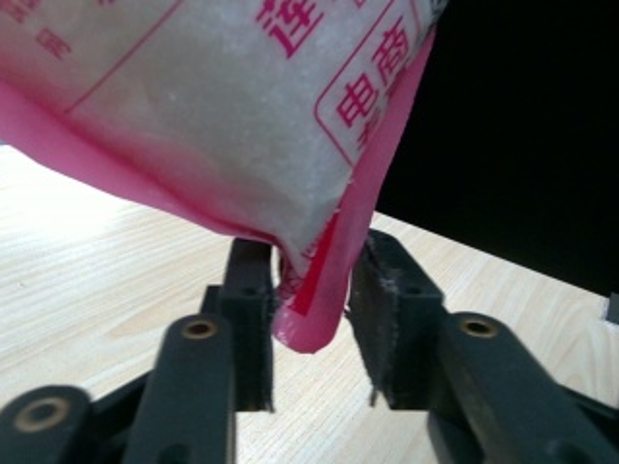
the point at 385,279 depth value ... 83 mm
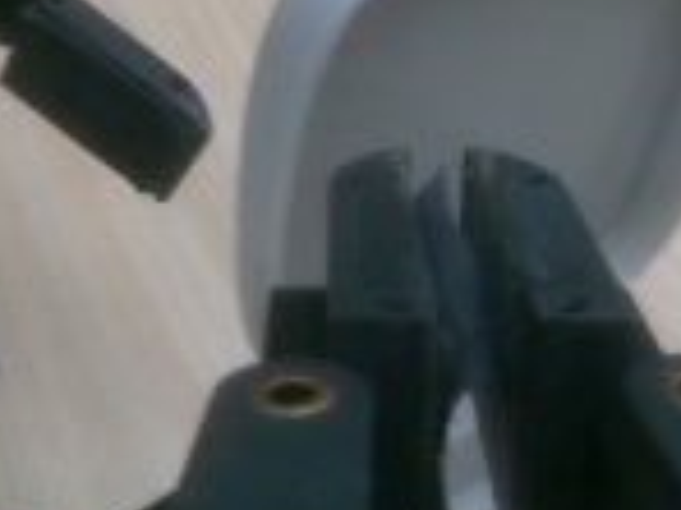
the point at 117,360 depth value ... 272 mm
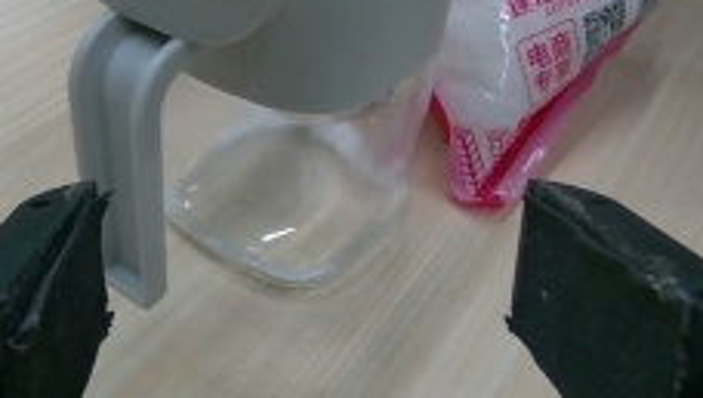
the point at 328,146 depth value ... 254 mm
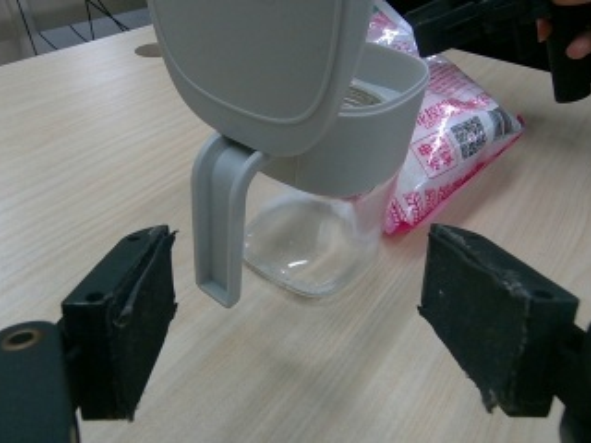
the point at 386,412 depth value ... 165 mm
